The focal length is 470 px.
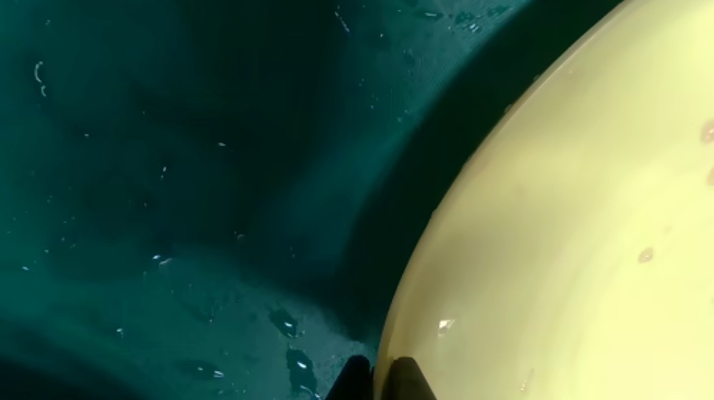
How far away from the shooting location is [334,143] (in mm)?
87

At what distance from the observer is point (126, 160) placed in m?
0.086

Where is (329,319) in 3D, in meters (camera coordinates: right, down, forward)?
(-0.006, 0.026, 0.102)

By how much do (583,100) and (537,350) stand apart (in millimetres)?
57

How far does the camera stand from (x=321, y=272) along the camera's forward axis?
97 mm

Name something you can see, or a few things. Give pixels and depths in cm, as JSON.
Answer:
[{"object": "tray", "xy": [135, 143], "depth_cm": 8.5}]

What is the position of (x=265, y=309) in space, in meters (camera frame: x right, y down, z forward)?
(-0.019, 0.023, 0.100)

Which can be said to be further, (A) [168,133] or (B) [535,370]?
(B) [535,370]

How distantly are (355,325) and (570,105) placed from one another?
0.063m

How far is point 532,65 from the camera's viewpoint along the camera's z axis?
83 mm

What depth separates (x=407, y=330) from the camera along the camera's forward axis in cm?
10.0

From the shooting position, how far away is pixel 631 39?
8.2 centimetres

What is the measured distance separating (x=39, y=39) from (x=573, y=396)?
0.439 ft

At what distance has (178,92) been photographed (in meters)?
0.082

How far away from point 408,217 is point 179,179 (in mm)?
44

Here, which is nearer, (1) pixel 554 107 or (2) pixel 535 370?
(1) pixel 554 107

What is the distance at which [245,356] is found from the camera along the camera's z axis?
0.105 metres
